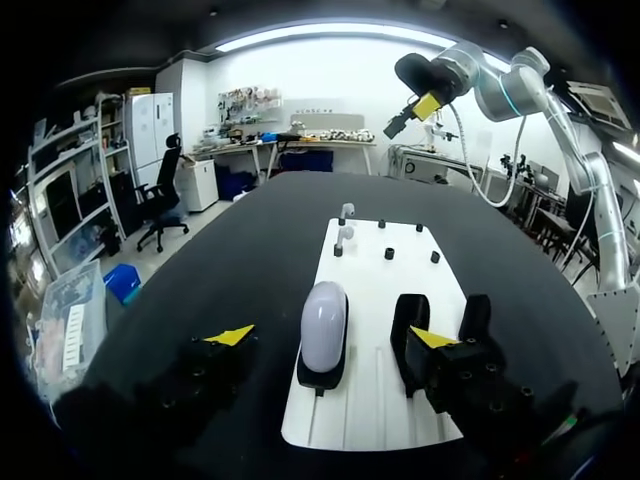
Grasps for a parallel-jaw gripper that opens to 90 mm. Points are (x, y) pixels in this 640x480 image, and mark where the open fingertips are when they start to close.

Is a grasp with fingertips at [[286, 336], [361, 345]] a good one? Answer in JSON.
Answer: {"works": true}

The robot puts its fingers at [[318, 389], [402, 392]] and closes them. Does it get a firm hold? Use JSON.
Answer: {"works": false, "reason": "misses"}

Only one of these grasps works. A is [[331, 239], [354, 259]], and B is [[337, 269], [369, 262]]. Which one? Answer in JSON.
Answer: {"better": "A", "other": "misses"}

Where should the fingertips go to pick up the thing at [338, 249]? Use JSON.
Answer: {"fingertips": [[328, 250], [358, 246]]}

